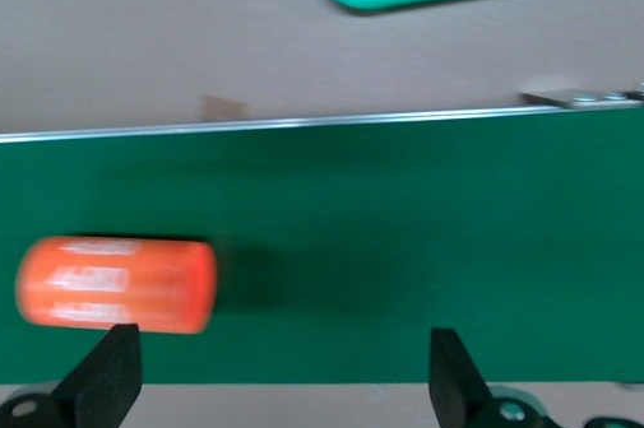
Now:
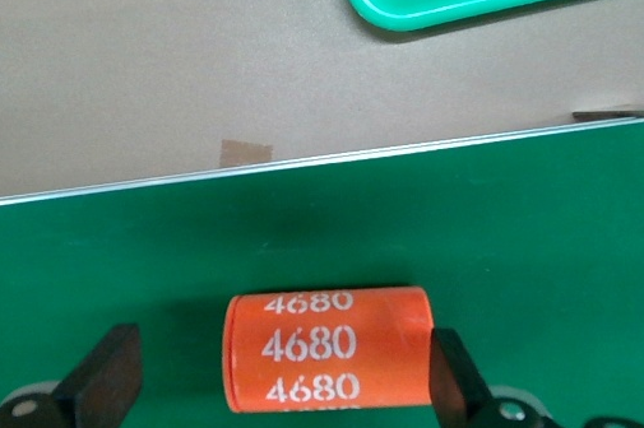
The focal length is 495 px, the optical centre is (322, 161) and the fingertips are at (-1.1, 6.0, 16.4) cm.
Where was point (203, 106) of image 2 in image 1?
[186, 63]
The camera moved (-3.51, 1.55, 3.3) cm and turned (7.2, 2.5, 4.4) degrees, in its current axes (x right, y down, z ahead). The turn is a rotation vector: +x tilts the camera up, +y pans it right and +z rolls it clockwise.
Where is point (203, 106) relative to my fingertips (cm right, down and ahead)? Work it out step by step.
Same point in image 1: (186, 63)
Lens distortion: small
With the camera's turn undone = (186, 63) rotated by (-7.2, -2.5, -4.4) degrees = (160, 137)
Shift in x = 160 - 203 = -43 px
Pixels from centre = 160 - 322 = -162 px
Depth = (focal length × move right - pixels from centre × move ahead) / shift = (495 × (-3.51) - (-162) × 3.3) / (-43) = (-1737.45 - (-534.6)) / (-43) = -1202.85 / (-43) = 28.0 cm
Right of the camera = (x - centre x) × depth / focal length = (203 - 322) × 28.0 / 495 = -6.7 cm
Down from the camera = (y - centre y) × depth / focal length = (106 - 161) × 28.0 / 495 = -3.1 cm
From the fingertips = (right, down, depth) - fingertips = (-6.7, -3.1, 28.0) - (-1.1, 6.0, 16.4) = (-5.6, -9.1, 11.6) cm
Between the fingers? no
